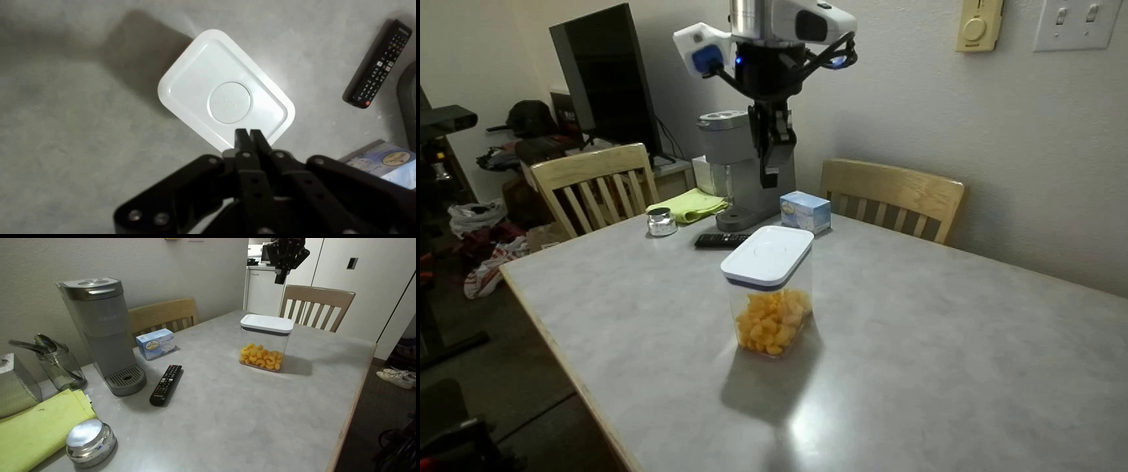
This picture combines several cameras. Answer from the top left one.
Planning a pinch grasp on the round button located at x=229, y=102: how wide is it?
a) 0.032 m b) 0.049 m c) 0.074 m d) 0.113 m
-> b) 0.049 m
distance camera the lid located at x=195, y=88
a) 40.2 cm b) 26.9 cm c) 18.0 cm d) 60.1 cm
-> b) 26.9 cm
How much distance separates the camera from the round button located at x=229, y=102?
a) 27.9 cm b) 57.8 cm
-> a) 27.9 cm
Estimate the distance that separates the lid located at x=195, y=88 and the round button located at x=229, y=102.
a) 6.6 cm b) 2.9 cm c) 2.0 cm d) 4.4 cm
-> d) 4.4 cm
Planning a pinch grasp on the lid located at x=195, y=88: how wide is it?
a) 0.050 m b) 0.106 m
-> b) 0.106 m
